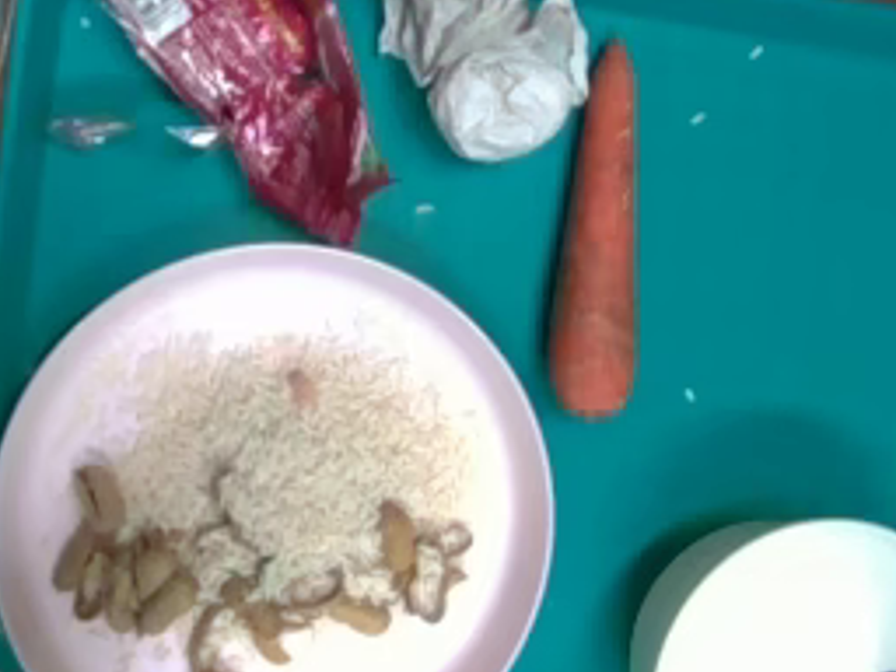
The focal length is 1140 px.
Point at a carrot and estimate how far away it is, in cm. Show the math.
Location: (596, 288)
Endpoints: (593, 75), (593, 418)
Size in pixels = 418 − 75 = 343 px
Physical size ≈ 11.8 cm
Distance from the camera = focal length × physical size ÷ size in pixels = 1140 × 11.8 ÷ 343 = 39.2 cm
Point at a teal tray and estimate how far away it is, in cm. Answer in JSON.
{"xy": [806, 138], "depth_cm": 41.6}
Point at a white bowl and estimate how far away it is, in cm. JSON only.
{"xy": [806, 607], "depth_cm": 39.7}
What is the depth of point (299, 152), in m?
0.37
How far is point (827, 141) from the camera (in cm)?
41.7
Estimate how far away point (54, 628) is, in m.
0.37
